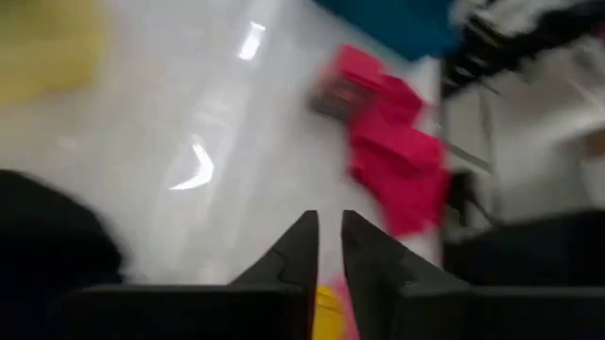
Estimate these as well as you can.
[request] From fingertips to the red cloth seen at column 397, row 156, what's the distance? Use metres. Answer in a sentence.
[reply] The fingertips are 0.320 meters from the red cloth seen at column 397, row 156.
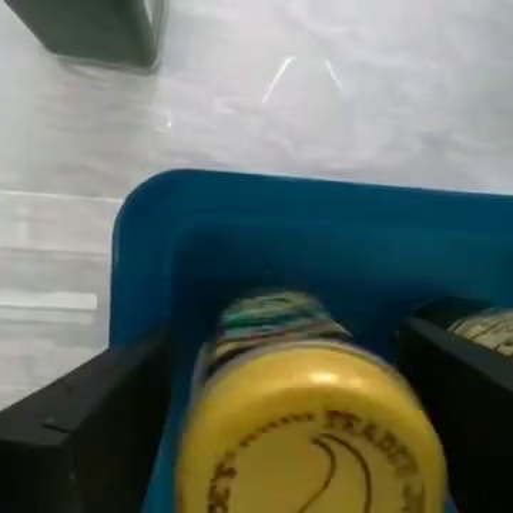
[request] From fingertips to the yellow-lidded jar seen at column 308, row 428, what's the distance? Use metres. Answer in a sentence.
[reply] The fingertips are 0.042 meters from the yellow-lidded jar seen at column 308, row 428.
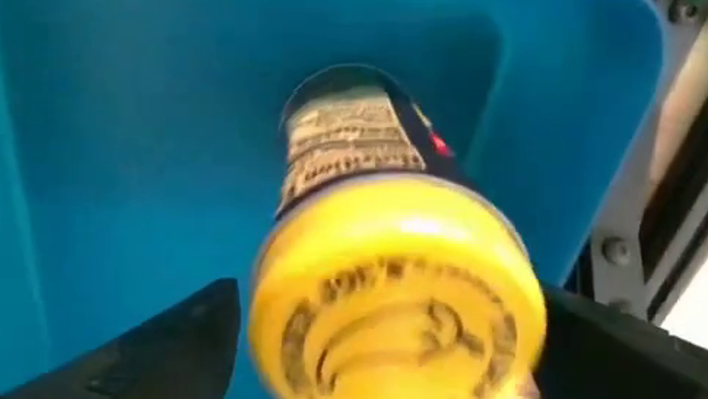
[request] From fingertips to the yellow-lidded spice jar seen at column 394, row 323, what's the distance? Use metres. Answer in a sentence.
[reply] The fingertips are 0.037 meters from the yellow-lidded spice jar seen at column 394, row 323.
